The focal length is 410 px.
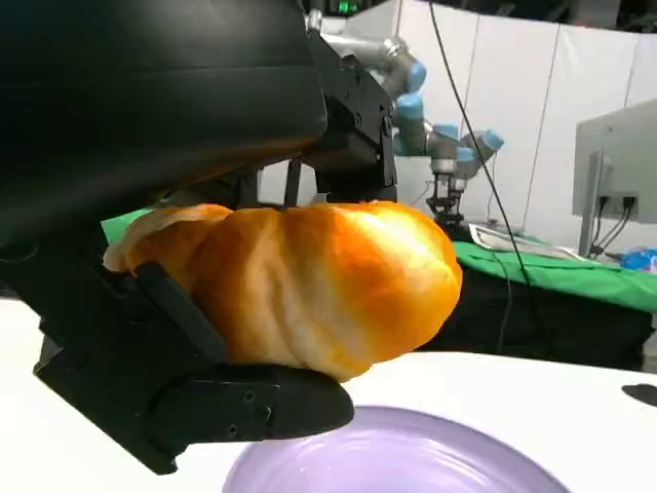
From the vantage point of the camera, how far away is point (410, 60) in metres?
1.566

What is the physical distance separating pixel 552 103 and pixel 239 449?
2.250 metres

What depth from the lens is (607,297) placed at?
2.485ft

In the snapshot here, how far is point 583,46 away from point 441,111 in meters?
0.761

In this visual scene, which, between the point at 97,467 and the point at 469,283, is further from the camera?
the point at 469,283

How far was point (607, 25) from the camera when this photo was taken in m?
4.167

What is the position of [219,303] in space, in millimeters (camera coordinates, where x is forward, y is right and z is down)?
(98, -28, 14)

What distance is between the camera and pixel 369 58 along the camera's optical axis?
63.62 inches

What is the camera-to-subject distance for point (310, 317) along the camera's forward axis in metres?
0.100

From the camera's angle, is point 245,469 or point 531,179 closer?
point 245,469

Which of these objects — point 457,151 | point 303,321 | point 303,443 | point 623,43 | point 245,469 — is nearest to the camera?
point 303,321

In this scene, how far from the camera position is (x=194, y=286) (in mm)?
100

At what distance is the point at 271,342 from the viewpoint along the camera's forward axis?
0.100 metres

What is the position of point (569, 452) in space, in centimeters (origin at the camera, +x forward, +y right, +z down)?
(32.3, 19.0, 16.6)

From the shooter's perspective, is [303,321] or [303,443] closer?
[303,321]

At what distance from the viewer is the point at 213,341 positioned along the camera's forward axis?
9.3cm

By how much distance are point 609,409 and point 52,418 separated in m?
0.503

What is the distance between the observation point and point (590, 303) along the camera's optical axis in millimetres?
772

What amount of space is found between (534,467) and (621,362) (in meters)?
0.691

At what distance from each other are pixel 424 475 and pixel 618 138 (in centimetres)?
140.2

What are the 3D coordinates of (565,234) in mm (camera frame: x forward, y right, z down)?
(2049, 1178, -69)

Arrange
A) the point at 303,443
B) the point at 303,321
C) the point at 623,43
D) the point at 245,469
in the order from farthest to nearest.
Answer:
1. the point at 623,43
2. the point at 303,443
3. the point at 245,469
4. the point at 303,321

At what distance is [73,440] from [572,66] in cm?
241.6
